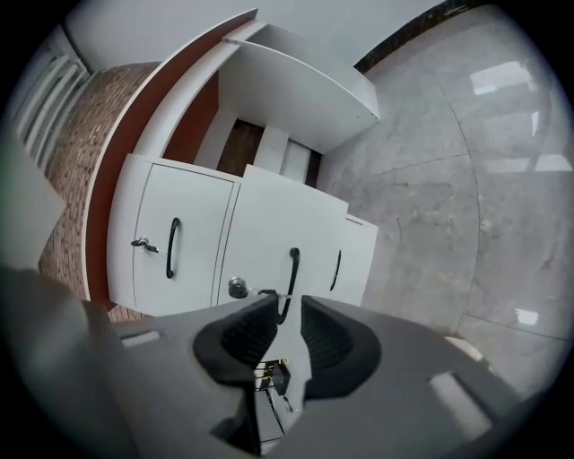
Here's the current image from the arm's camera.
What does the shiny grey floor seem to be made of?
Polished tile
Estimate the distance between the camera and the point at column 237, row 132. [cm] Answer in a sentence.
I'd say 75.6 cm.
How far from the camera would you say the drawer at pixel column 269, row 225 is, in cm? Answer in a sentence.
The camera is 29.0 cm from the drawer at pixel column 269, row 225.
Which of the point at column 308, row 204 or the point at column 369, row 168 is the shorter distance from the camera? Answer in a sentence.
Pretty sure it's the point at column 308, row 204.
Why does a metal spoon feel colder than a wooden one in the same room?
Metal conducts heat away from your hand faster than wood does.
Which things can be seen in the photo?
White cabinet, black handles, locks, keys, radiator, grey floor, gripper
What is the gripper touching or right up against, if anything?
A black handle
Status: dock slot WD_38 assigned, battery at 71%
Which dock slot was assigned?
WD_38
For the point at column 197, row 125 and the point at column 346, row 274, whose distance to the camera is larger? Answer in a sentence.
I'd go with the point at column 197, row 125.
